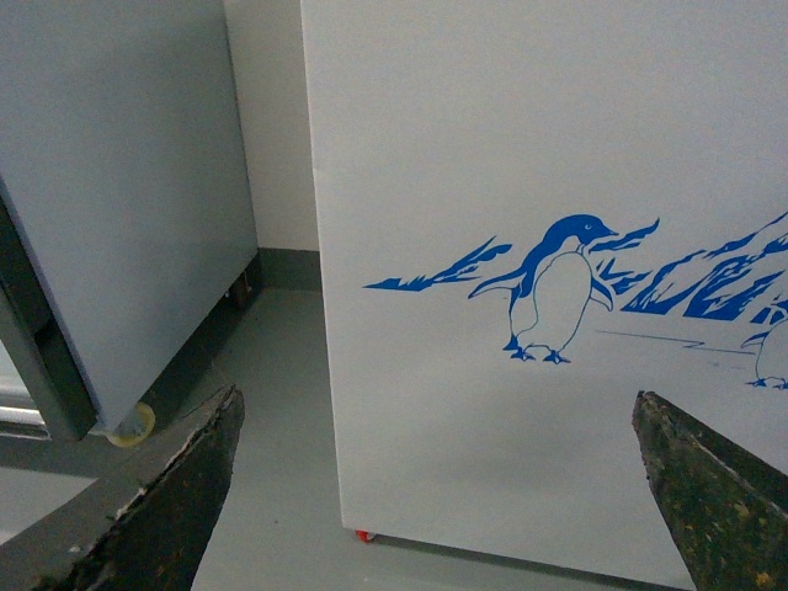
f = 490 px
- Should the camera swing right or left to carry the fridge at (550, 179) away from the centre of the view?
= left
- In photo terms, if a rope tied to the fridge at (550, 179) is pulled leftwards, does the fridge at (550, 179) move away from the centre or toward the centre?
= toward the centre
